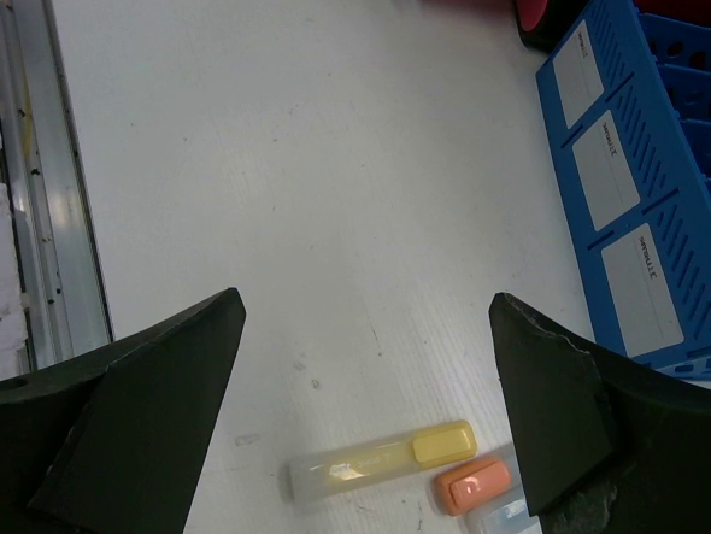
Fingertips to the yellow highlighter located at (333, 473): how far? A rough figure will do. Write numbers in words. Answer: seven inches
